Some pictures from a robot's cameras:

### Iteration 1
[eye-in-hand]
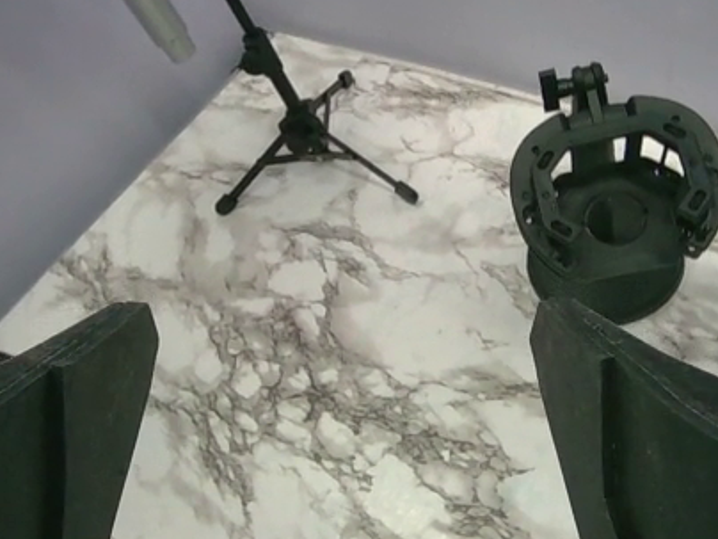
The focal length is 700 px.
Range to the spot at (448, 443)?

48.1 cm.

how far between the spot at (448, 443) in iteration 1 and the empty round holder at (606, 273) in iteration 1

17.5 cm.


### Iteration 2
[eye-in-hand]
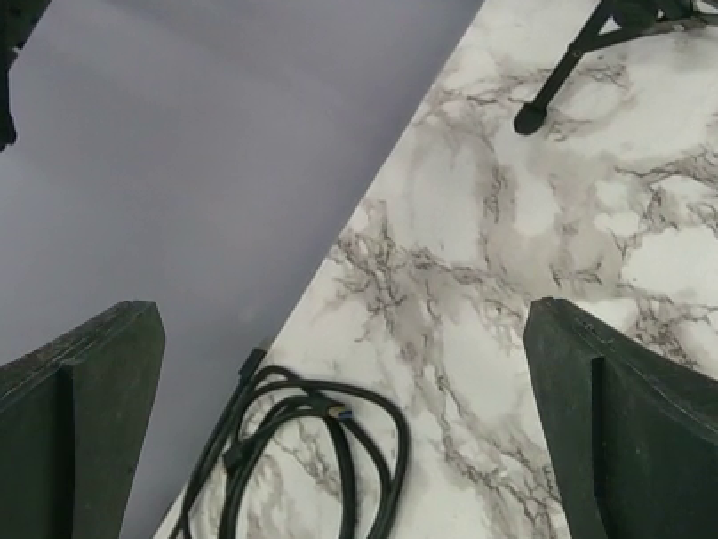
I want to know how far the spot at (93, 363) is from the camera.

11.4 cm.

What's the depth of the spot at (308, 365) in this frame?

53.0 cm.

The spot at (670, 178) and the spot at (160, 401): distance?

44.4 cm.

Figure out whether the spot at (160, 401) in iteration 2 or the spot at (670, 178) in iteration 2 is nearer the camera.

The spot at (670, 178) in iteration 2.

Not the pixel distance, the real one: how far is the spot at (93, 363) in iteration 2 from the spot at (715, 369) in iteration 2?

27.7 cm.

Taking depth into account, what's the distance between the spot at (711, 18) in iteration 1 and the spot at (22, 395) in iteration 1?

49.7 cm.

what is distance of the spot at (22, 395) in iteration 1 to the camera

9.5 cm.

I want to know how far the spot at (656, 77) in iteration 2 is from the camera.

38.2 cm.

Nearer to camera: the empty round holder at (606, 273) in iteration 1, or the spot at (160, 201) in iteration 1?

The empty round holder at (606, 273) in iteration 1.

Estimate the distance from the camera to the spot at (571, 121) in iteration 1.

36.7 cm.

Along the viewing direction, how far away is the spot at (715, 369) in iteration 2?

30.5 cm.

